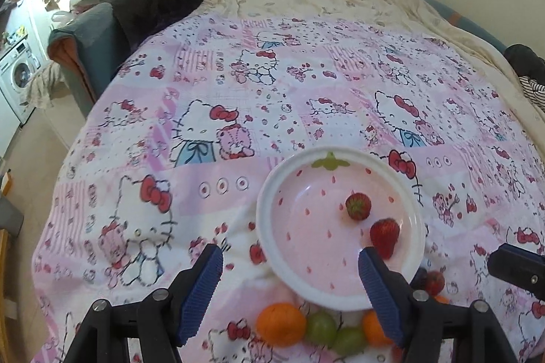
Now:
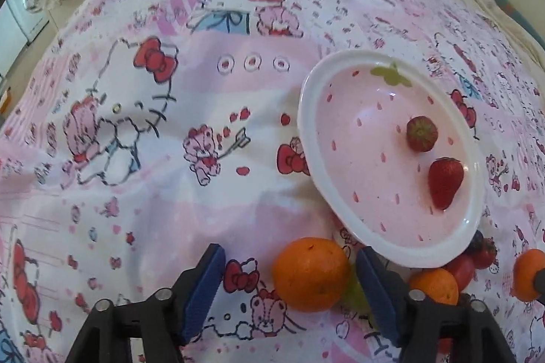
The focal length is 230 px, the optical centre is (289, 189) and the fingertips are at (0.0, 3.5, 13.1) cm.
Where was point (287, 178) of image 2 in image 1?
[258, 267]
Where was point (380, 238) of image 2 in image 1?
[330, 295]
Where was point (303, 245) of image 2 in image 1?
[269, 308]
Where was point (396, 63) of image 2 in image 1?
[332, 151]
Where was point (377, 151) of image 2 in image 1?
[324, 230]
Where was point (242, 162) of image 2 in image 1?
[228, 261]
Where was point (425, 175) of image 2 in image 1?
[368, 236]
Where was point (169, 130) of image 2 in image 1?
[177, 243]
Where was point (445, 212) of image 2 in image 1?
[389, 261]
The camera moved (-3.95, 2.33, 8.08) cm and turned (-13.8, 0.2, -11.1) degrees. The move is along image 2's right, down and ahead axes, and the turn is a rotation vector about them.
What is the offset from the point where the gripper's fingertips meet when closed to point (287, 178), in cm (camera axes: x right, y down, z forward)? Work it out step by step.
Match in image 1: (258, 267)
Lens distortion: too large to triangulate
Depth ≈ 14.6 cm
Right of the camera = (x − centre x) × depth / focal length = (287 − 289) × 14.6 / 230 = -0.1 cm
Down from the camera = (y − centre y) × depth / focal length = (178 − 189) × 14.6 / 230 = -0.7 cm
From the fingertips = (right, down, depth) − fingertips = (-0.1, -0.7, 14.6) − (0.0, 3.5, 13.1) = (-0.1, -4.2, 1.5) cm
Between the fingers? no
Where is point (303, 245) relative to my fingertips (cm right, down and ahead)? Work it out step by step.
Match in image 1: (269, 308)
Lens distortion: too large to triangulate
Depth ≈ 11.5 cm
Right of the camera = (x − centre x) × depth / focal length = (303 − 289) × 11.5 / 230 = 0.7 cm
Down from the camera = (y − centre y) × depth / focal length = (245 − 189) × 11.5 / 230 = 2.8 cm
From the fingertips = (right, down, depth) − fingertips = (0.7, 2.8, 11.5) − (0.0, 3.5, 13.1) = (0.7, -0.7, -1.6) cm
Between the fingers? maybe
